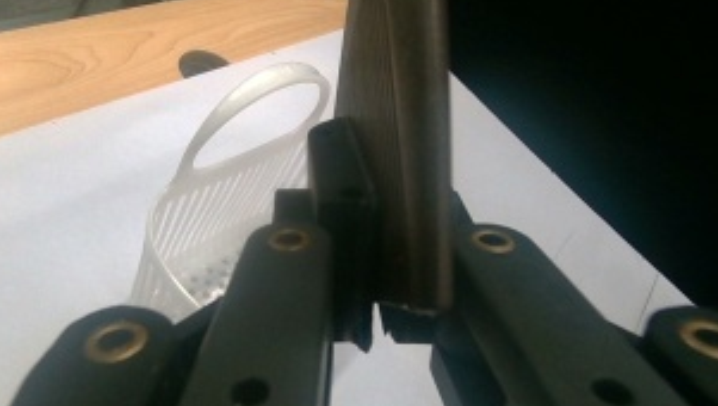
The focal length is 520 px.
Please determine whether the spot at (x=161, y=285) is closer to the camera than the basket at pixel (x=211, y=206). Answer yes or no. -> Yes.
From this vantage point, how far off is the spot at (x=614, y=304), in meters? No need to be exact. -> Approximately 0.48 m.
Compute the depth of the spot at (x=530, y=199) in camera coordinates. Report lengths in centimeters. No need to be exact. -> Approximately 51 cm.
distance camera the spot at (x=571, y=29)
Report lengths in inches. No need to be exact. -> Approximately 31 in.
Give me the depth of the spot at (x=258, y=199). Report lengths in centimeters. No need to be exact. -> Approximately 31 cm.
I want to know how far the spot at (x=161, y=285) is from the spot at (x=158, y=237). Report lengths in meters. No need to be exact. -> Approximately 0.05 m.
